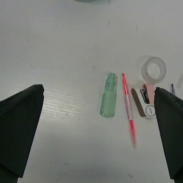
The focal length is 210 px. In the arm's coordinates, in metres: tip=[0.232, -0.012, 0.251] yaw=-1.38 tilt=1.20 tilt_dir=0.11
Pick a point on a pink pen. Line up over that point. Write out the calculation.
Pink pen: at (128, 110)
Spot straight below the gripper: (73, 116)
Gap right in the picture ~ 0.103 m
Gap up in the picture ~ 0.014 m
Picture right, in the arm's axes = (cos(yaw), sin(yaw)) = (cos(-1.38), sin(-1.38)) = (0.190, -0.982)
Picture up, in the arm's axes = (-sin(yaw), cos(yaw)) = (0.982, 0.190)
Move = gap right * picture right + gap up * picture up = 0.103 * (0.190, -0.982) + 0.014 * (0.982, 0.190) = (0.033, -0.098) m
Target = tip + move = (0.232, -0.012) + (0.033, -0.098) = (0.265, -0.110) m
Distance to move = sqrt(0.033**2 + (-0.098)**2) = 0.103 m
Already lined up (within 0.02 m)? 0.103 >= 0.02, so no
